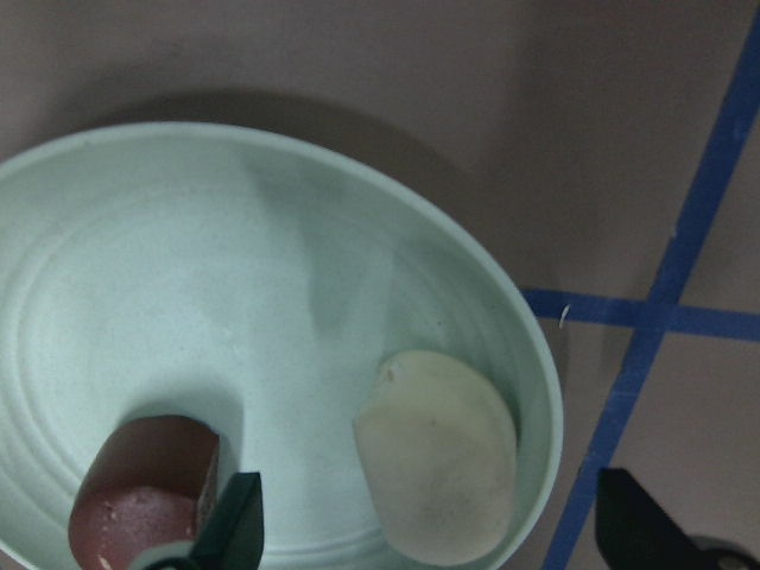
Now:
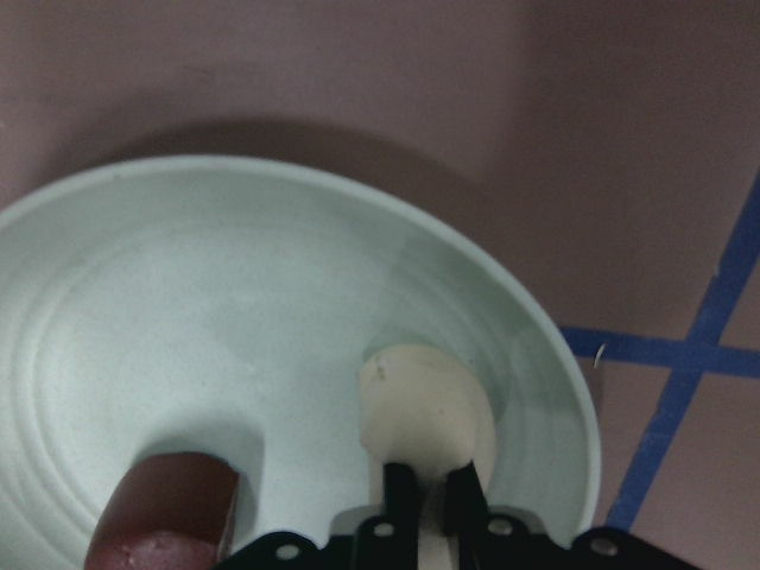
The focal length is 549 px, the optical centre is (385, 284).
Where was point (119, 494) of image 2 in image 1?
[103, 456]
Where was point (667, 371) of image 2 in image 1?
[631, 330]
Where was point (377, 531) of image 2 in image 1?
on the gripper
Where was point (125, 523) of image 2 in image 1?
[108, 481]
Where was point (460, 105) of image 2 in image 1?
[422, 71]
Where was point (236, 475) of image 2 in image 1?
[217, 437]
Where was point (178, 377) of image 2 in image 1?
[158, 342]
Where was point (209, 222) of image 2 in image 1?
[181, 189]
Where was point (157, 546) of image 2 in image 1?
[138, 501]
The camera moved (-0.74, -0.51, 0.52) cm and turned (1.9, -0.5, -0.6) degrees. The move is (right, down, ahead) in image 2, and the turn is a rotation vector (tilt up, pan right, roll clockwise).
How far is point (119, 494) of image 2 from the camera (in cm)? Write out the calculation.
In image 1: (103, 456)
Lens distortion: small
With the camera's turn undone = (103, 456) rotated by (-1.9, 0.5, 0.6) degrees = (104, 472)
Parallax in y = 472 − 494 = -22 px
Pixels from centre = 472 − 284 = 188 px
Depth = (focal length × move down − pixels from centre × move ahead) / parallax = (549 × (-0.51) − 188 × 0.52) / (-22) = (-279.99 − 97.76) / (-22) = -377.75 / (-22) = 17.2 cm
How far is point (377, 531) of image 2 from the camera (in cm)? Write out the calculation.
In image 1: it moves with the camera, so can't triangulate
Depth by eye ≈ 11.2 cm
